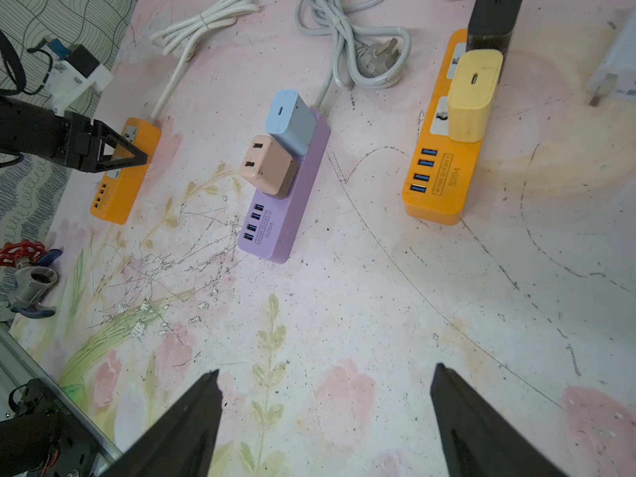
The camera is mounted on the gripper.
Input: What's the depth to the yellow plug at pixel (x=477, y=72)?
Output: 18.3cm
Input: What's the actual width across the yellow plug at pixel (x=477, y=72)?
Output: 2.9cm
